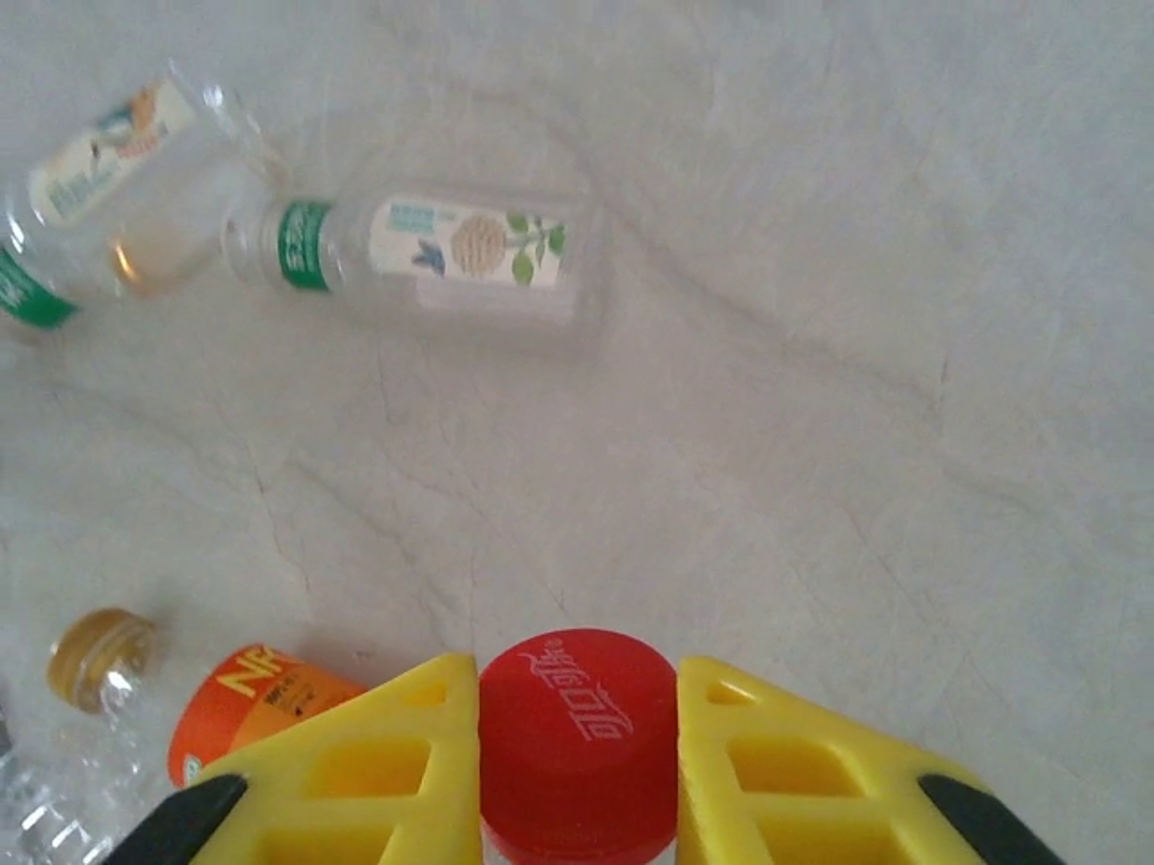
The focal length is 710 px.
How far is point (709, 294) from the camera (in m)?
0.319
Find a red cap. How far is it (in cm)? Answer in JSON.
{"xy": [577, 739], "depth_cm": 7.7}
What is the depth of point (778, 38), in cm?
33.4
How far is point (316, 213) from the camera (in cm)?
29.1
